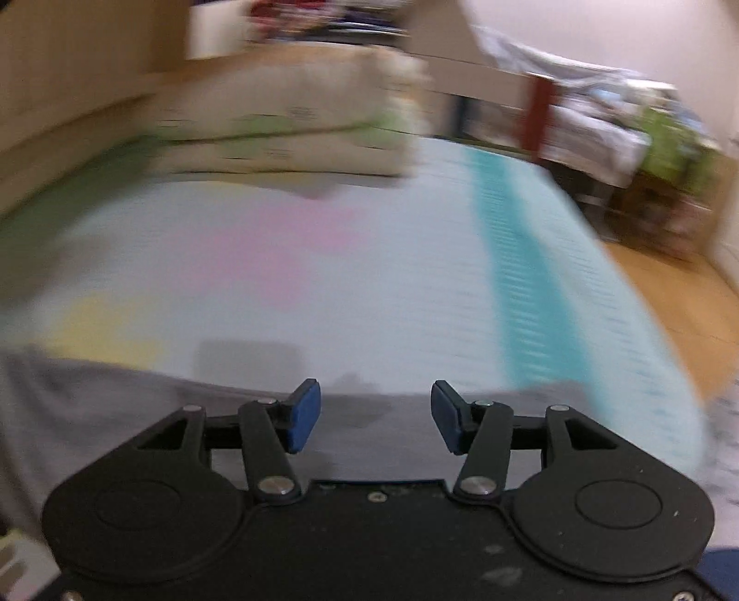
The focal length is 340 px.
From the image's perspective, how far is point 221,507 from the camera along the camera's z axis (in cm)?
4.7

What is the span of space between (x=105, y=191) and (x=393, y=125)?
0.707 metres

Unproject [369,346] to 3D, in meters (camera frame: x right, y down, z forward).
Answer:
(-0.008, 0.038, 0.341)

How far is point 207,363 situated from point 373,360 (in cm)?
16.5

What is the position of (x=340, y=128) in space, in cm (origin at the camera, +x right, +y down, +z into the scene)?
(-7.3, -35.2, 60.7)

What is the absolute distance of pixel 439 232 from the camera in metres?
0.537

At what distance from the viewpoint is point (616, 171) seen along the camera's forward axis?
1.187 meters

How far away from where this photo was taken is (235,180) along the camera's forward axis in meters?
0.651

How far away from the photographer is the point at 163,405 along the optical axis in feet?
0.851

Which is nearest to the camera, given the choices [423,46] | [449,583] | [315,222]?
[449,583]

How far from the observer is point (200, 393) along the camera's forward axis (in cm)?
27.6

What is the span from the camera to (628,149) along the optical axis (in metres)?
1.109

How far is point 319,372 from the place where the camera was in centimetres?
31.2

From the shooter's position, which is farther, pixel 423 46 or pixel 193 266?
pixel 423 46

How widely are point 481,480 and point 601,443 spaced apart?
38mm

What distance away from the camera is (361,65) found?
53.0 centimetres

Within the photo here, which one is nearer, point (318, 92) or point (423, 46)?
point (318, 92)

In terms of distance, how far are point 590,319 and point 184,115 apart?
33.50 inches

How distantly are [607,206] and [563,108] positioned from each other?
26.35 inches

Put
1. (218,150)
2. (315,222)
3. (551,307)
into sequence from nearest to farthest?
(551,307)
(315,222)
(218,150)

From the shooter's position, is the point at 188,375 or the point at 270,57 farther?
the point at 270,57

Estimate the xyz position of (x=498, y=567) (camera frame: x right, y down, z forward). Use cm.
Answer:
(1.7, 3.8, 3.7)

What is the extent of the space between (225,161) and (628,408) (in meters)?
0.829
